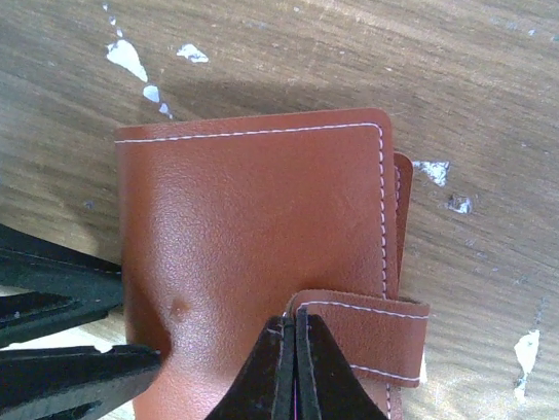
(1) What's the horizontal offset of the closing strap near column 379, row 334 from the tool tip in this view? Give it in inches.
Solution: 0.8 inches right.
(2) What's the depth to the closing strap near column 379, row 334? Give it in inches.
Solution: ~3.9 inches.
